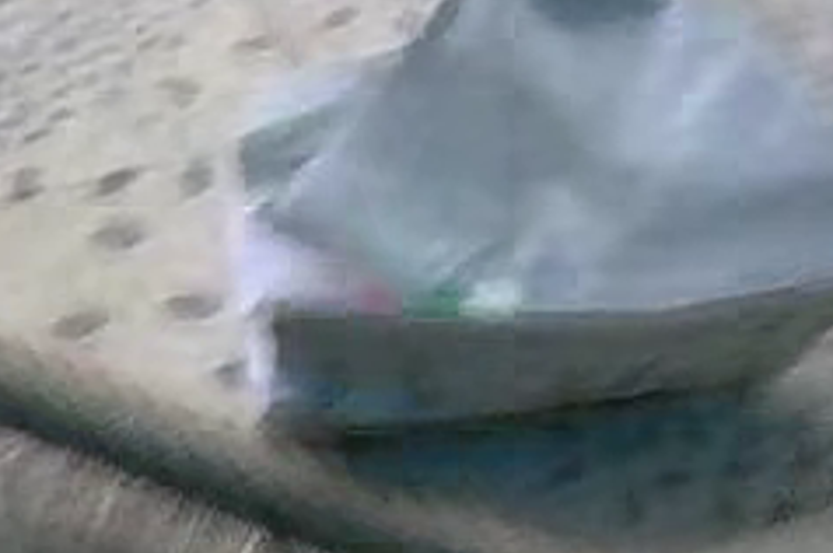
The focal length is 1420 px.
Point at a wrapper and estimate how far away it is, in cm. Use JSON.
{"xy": [572, 232], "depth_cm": 17.6}
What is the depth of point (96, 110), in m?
0.234
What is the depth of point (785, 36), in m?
0.234
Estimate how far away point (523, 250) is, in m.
0.178
